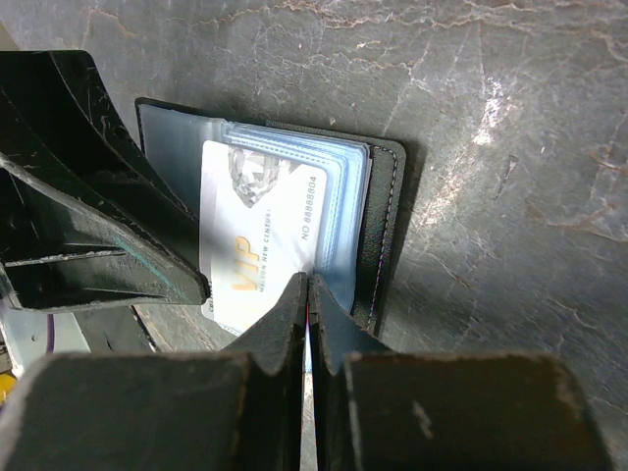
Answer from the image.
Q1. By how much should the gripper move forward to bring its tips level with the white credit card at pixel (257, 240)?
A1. About 1.7 centimeters.

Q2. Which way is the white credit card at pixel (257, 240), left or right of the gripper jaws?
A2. Left.

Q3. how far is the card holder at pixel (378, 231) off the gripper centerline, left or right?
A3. Right by 2.5 centimeters.

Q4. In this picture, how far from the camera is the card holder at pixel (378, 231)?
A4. About 13.2 centimeters.

